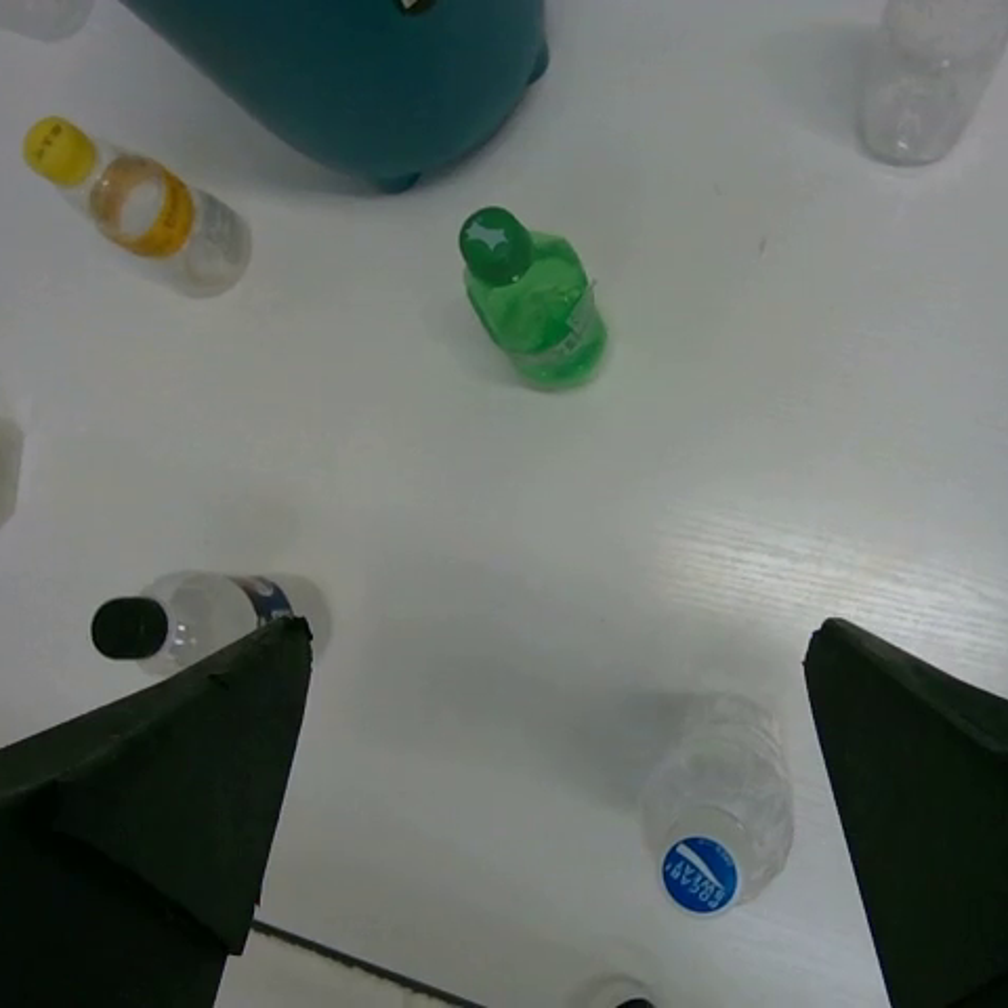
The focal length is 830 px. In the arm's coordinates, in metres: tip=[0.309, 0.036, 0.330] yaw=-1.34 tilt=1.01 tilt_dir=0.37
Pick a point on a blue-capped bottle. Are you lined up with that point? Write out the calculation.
Blue-capped bottle: at (717, 807)
Spot straight below the gripper: (689, 629)
Gap right in the picture: about 0.021 m
Gap up in the picture: about -0.063 m
Picture right, in the arm's axes = (cos(yaw), sin(yaw)) = (cos(-1.34), sin(-1.34)) = (0.229, -0.973)
Picture up, in the arm's axes = (-sin(yaw), cos(yaw)) = (0.973, 0.229)
Move = gap right * picture right + gap up * picture up = 0.021 * (0.229, -0.973) + (-0.063) * (0.973, 0.229) = (-0.056, -0.035) m
Goal = tip + move = (0.309, 0.036) + (-0.056, -0.035) = (0.253, 0.001) m
Length of the move = sqrt((-0.056)^2 + (-0.035)^2) = 0.066 m
Lined up (within 0.02 m)? 0.066 >= 0.02, so no
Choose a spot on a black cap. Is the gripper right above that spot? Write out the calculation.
Black cap: at (129, 631)
Spot straight below the gripper: (689, 629)
Gap right in the picture: about -0.251 m
Gap up in the picture: about 0.000 m
Picture right, in the arm's axes = (cos(yaw), sin(yaw)) = (cos(-1.34), sin(-1.34)) = (0.229, -0.973)
Picture up, in the arm's axes = (-sin(yaw), cos(yaw)) = (0.973, 0.229)
Move = gap right * picture right + gap up * picture up = -0.251 * (0.229, -0.973) + 0.000 * (0.973, 0.229) = (-0.057, 0.244) m
Goal = tip + move = (0.309, 0.036) + (-0.057, 0.244) = (0.252, 0.280) m
Length of the move = sqrt((-0.057)^2 + 0.244^2) = 0.251 m
Lined up (within 0.02 m)? 0.251 >= 0.02, so no
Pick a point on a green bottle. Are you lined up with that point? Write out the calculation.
Green bottle: at (530, 292)
Spot straight below the gripper: (689, 629)
Gap right in the picture: about -0.063 m
Gap up in the picture: about 0.161 m
Picture right, in the arm's axes = (cos(yaw), sin(yaw)) = (cos(-1.34), sin(-1.34)) = (0.229, -0.973)
Picture up, in the arm's axes = (-sin(yaw), cos(yaw)) = (0.973, 0.229)
Move = gap right * picture right + gap up * picture up = -0.063 * (0.229, -0.973) + 0.161 * (0.973, 0.229) = (0.142, 0.098) m
Goal = tip + move = (0.309, 0.036) + (0.142, 0.098) = (0.451, 0.134) m
Length of the move = sqrt(0.142^2 + 0.098^2) = 0.173 m
Lined up (within 0.02 m)? 0.173 >= 0.02, so no
